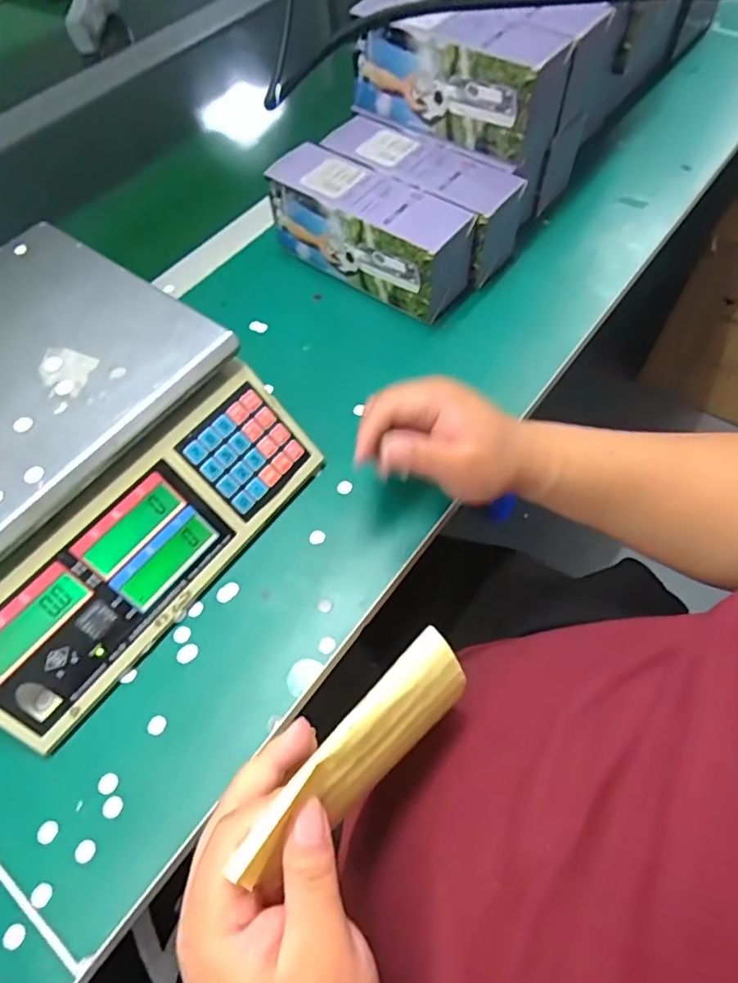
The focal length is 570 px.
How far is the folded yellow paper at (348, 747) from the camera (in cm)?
26.6
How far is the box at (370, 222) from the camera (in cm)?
54.0
